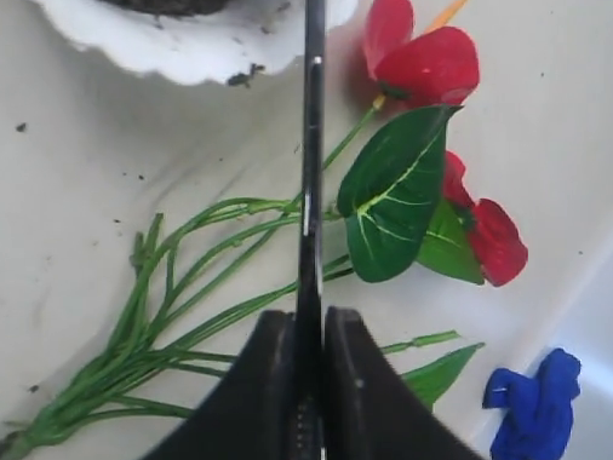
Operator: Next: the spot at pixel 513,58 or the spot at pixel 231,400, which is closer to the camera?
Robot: the spot at pixel 231,400
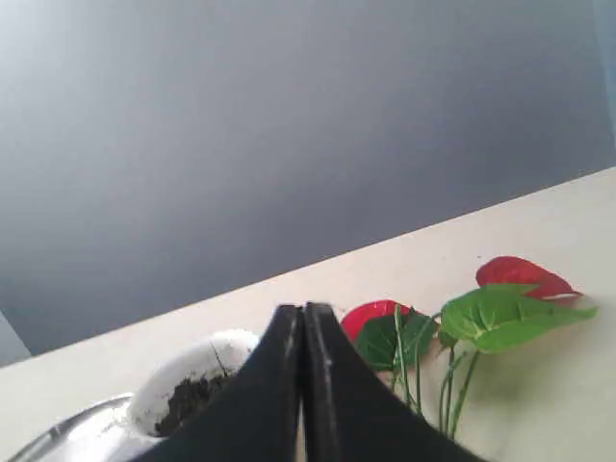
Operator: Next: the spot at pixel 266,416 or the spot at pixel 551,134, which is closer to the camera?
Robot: the spot at pixel 266,416
